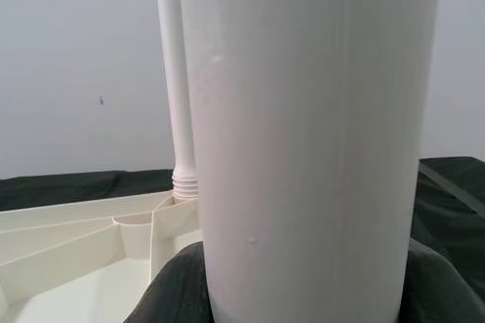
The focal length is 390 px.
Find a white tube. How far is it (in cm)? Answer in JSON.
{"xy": [309, 72], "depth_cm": 5.3}
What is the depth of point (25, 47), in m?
0.548
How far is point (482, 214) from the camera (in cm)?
37.0
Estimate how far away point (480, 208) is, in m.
0.385
